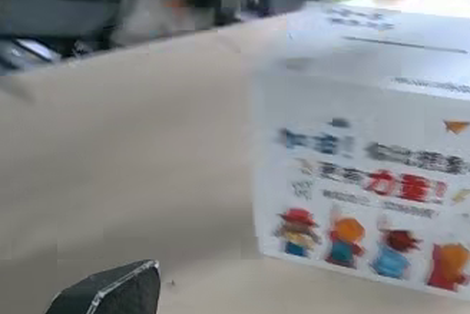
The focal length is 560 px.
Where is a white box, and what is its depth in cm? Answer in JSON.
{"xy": [399, 121], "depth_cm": 30.8}
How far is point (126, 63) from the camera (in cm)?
66.5
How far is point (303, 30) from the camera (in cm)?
36.7
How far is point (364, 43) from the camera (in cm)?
34.6
